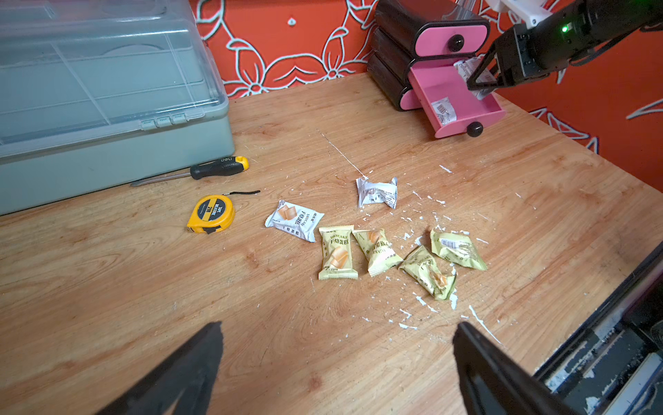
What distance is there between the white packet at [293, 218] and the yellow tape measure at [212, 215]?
4.8 inches
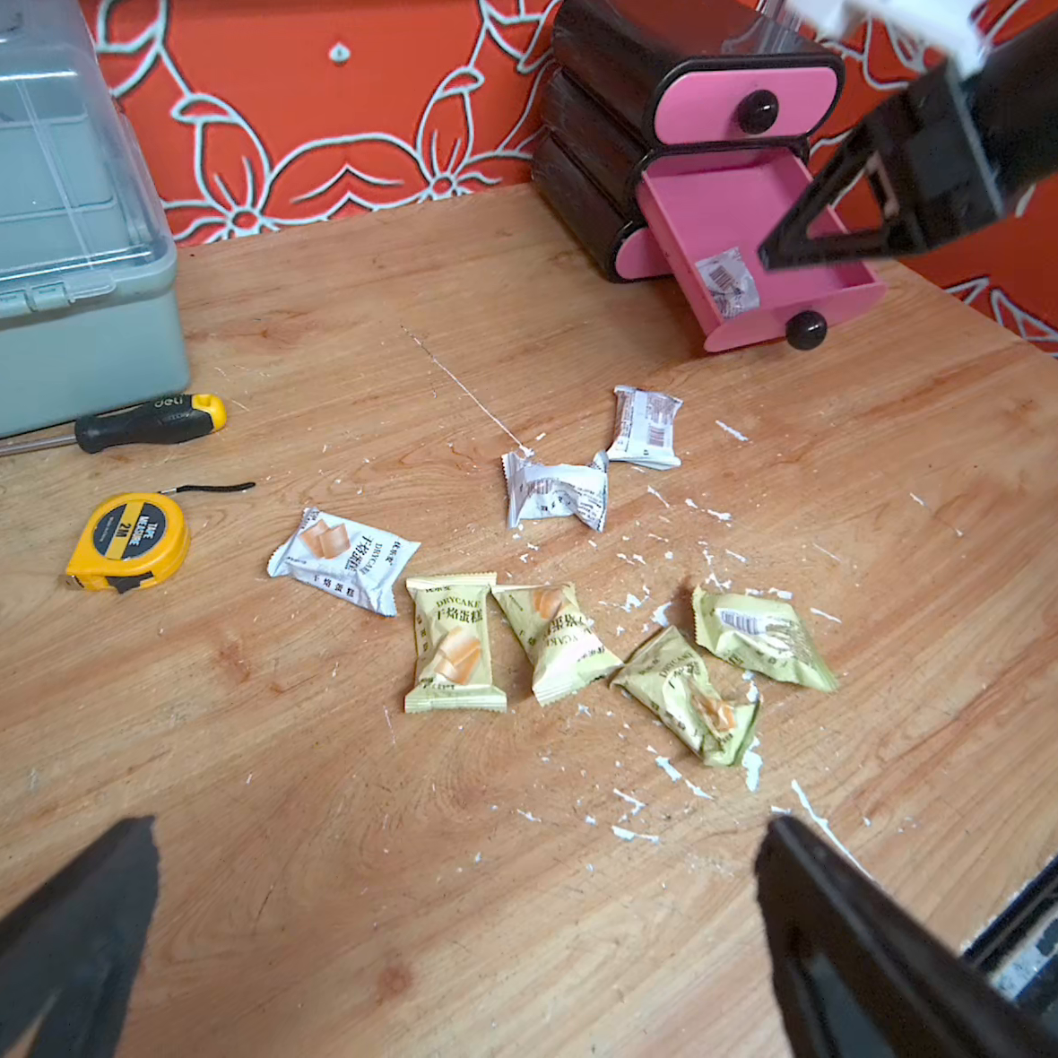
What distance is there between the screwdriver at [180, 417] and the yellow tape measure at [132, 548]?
4.1 inches
